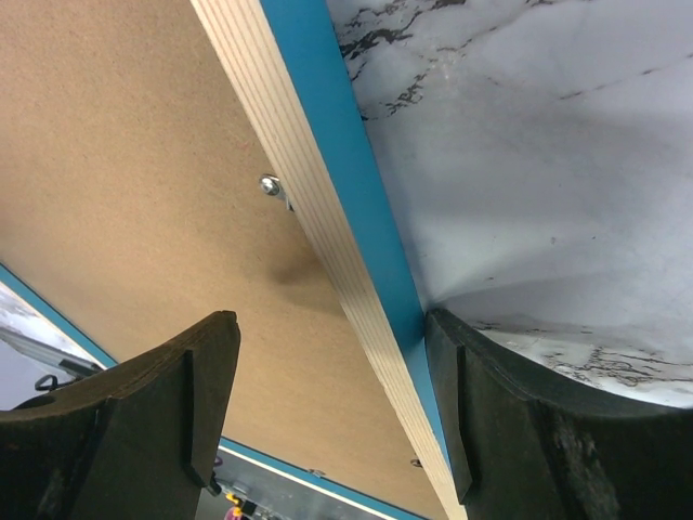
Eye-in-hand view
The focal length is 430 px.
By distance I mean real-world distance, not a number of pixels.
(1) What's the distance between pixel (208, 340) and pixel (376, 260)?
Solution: About 5.0 cm
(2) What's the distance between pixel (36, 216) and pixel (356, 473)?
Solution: About 26.6 cm
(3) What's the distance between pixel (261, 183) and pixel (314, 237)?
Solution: About 2.8 cm
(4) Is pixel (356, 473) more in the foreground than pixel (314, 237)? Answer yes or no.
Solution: No
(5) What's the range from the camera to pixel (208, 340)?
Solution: About 11.4 cm
